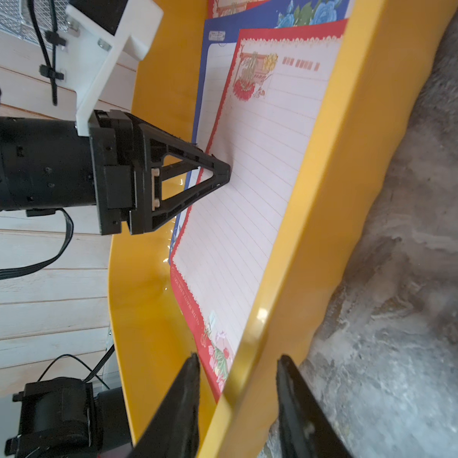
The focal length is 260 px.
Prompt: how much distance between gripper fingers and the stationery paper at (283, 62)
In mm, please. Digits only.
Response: 166

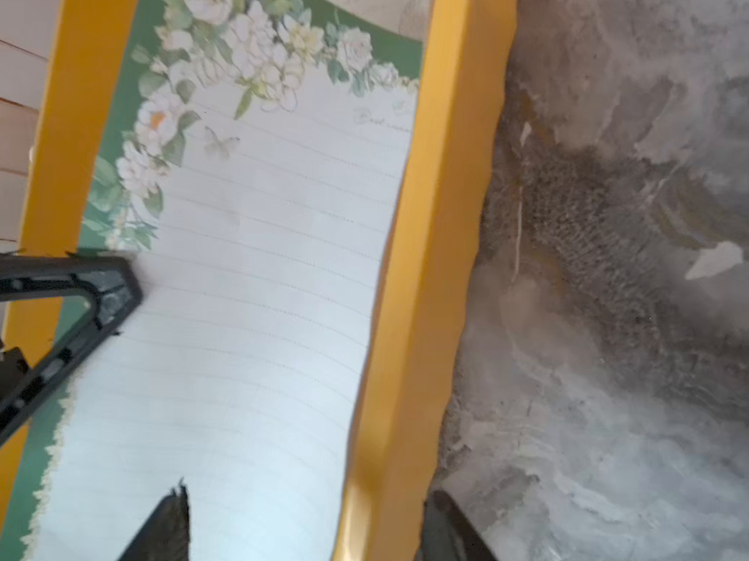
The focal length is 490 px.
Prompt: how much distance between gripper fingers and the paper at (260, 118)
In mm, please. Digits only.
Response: 112

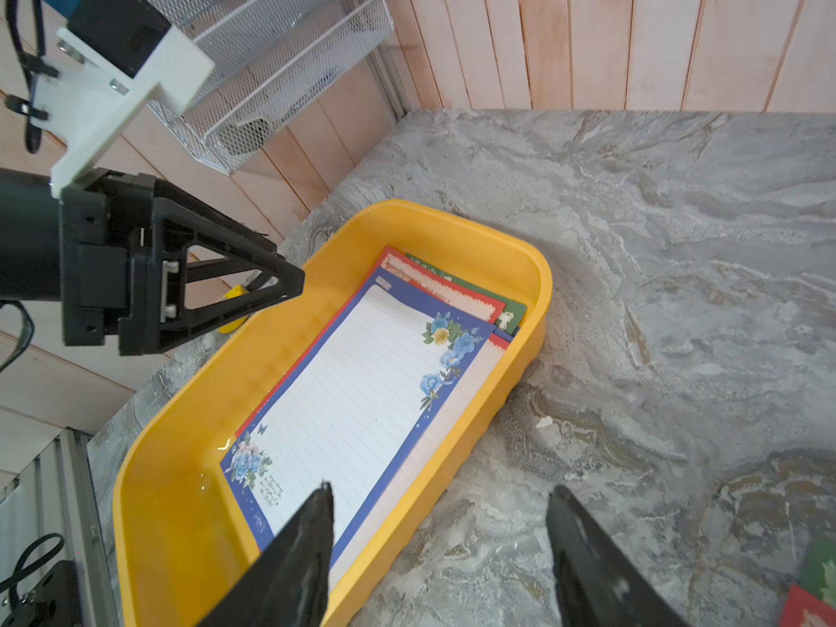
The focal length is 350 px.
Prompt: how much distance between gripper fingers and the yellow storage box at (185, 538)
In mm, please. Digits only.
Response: 309

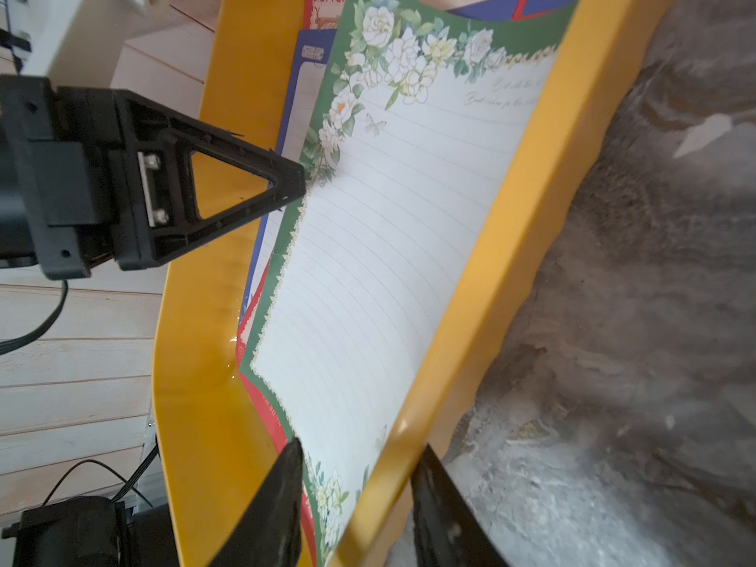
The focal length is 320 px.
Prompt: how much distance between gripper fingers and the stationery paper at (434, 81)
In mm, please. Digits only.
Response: 151

